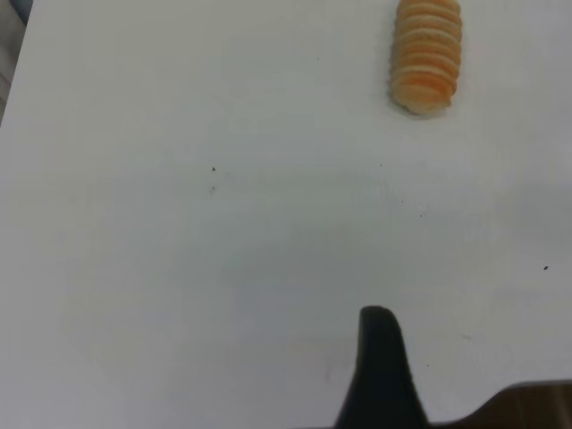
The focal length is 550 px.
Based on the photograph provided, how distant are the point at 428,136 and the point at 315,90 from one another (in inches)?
4.69

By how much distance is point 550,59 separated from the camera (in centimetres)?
55.3

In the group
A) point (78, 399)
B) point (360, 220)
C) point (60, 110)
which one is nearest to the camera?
point (78, 399)

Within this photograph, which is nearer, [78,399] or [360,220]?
[78,399]

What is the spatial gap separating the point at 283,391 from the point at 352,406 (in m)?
0.338

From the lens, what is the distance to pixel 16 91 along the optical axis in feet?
1.816

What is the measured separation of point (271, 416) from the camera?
40.4 centimetres

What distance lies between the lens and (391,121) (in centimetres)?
52.4

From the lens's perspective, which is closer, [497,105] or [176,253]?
[176,253]

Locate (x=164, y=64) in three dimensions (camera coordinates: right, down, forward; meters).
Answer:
(-0.130, -0.160, 0.564)

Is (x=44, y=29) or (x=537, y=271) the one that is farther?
(x=44, y=29)

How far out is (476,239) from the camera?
46.4 centimetres

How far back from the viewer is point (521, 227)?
0.468 meters

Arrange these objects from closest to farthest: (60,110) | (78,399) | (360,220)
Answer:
(78,399)
(360,220)
(60,110)

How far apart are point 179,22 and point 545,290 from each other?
446mm

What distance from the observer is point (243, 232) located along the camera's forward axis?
474mm

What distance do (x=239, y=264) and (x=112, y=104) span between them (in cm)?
21.9

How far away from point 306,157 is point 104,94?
0.215 m

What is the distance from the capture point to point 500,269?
45.1cm

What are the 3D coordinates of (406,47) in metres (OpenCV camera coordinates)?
(0.108, -0.164, 0.521)

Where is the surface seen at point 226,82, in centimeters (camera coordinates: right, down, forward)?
(-6.6, -13.9, 55.2)

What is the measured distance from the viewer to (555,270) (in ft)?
1.473

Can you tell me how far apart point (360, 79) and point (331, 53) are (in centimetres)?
4.6
